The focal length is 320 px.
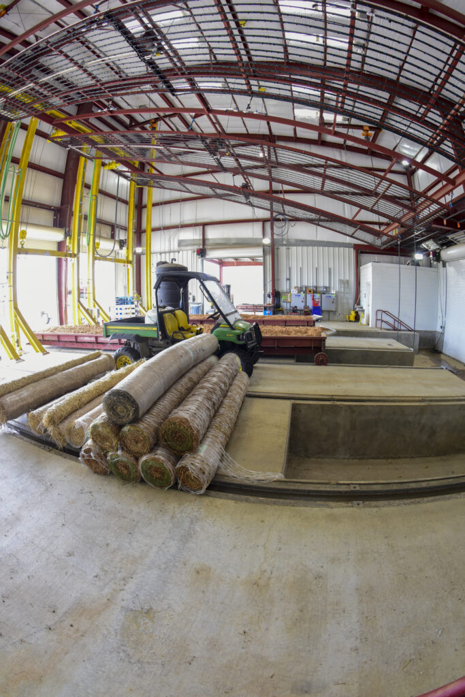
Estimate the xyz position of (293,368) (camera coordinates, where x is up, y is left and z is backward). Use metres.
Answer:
(-0.44, -1.33, -6.96)

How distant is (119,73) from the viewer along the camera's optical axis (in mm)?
7234

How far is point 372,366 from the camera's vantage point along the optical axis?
281 inches

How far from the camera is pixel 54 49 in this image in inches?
237

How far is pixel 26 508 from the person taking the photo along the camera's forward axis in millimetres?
2715

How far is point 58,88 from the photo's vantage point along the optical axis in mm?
7430

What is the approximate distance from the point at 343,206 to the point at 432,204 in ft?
26.3

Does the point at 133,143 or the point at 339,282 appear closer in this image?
the point at 133,143

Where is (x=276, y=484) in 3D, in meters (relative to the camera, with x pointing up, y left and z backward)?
(-1.25, -0.40, -2.94)

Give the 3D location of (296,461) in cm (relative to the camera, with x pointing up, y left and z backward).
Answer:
(-175, -99, -498)

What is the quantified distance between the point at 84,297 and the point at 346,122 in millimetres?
13572

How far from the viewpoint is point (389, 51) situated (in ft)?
22.8

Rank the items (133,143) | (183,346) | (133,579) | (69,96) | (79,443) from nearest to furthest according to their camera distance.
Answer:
(133,579)
(79,443)
(183,346)
(69,96)
(133,143)

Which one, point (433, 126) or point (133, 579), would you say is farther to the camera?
point (433, 126)

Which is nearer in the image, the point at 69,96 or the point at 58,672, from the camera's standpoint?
the point at 58,672

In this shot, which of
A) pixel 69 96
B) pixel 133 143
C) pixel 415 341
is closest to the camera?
pixel 69 96

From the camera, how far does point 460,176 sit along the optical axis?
26.6ft

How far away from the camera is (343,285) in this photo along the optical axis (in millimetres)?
18812

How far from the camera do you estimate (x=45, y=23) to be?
5.74 m

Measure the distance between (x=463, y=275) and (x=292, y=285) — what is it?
27.6ft

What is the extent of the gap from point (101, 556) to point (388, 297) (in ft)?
56.4

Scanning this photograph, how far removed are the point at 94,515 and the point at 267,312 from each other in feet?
48.2

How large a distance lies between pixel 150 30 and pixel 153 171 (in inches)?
483
